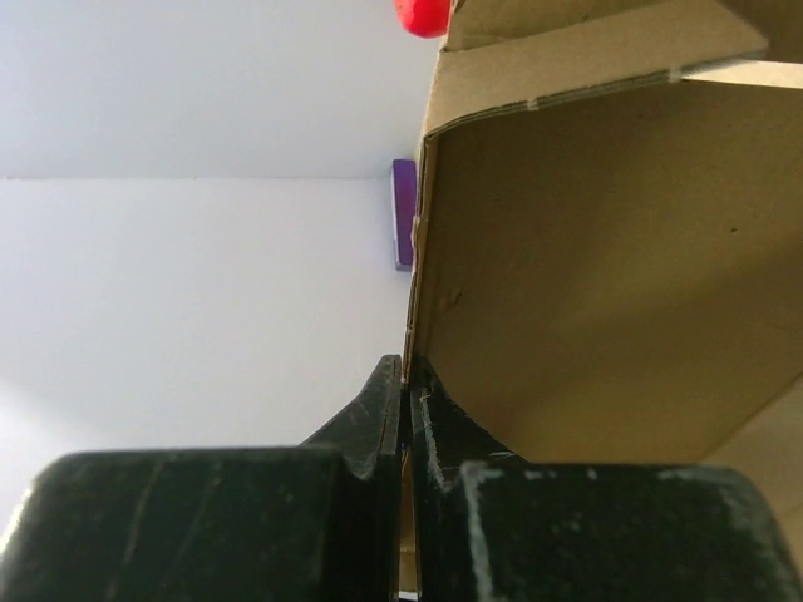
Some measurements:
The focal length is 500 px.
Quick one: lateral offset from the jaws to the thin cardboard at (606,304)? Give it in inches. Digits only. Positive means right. +2.6
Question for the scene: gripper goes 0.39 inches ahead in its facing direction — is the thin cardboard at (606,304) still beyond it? Yep
